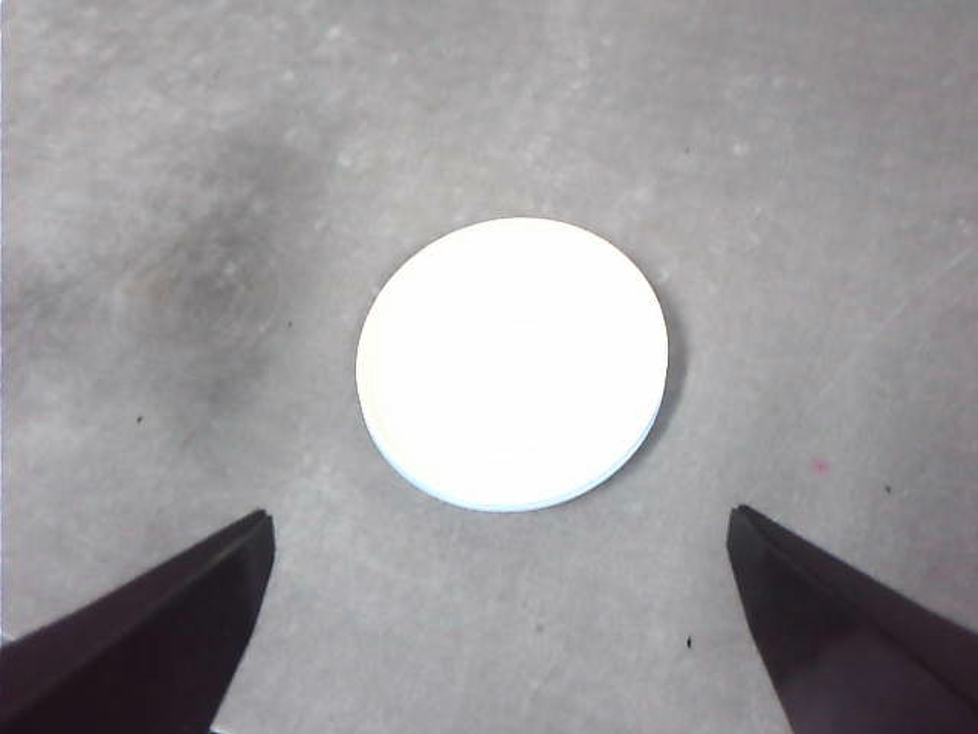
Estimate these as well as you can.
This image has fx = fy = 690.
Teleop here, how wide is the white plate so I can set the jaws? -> 20.7 centimeters
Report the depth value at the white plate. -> 47.7 centimeters
